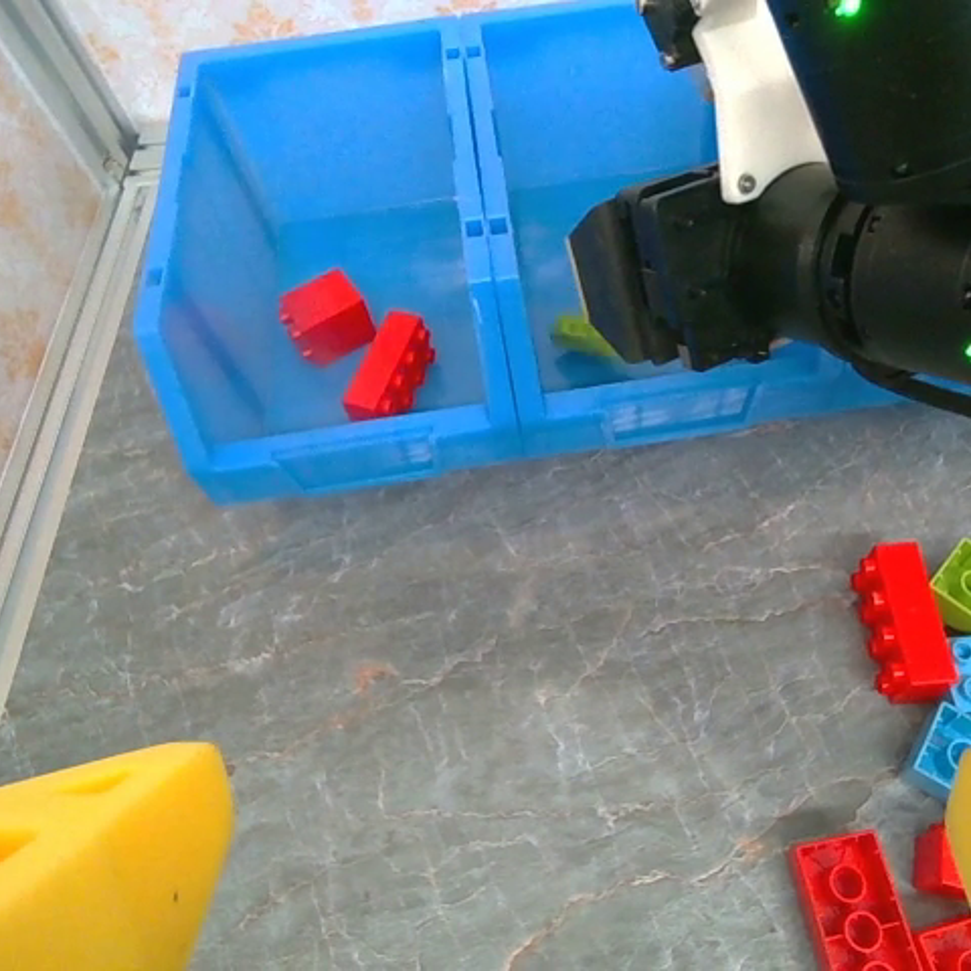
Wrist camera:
> In a horizontally flipped, selfie-style version of this photo, is the small red studded plastic brick at (850, 901) on the right or left?
Left.
> To push the red lego at (907, 648) off the nearer of the photo's left and right edges, which side of it do I poke, left or right?
Left.
> In image coordinates where y increases downward, which object has the bigger y value: the small red studded plastic brick at (850, 901) or the red lego at (907, 648)?
The small red studded plastic brick.
> If the image were displayed upside down on a monitor, which of the small red studded plastic brick at (850, 901) or the red lego at (907, 648) would a viewer see further down the screen?
The red lego.
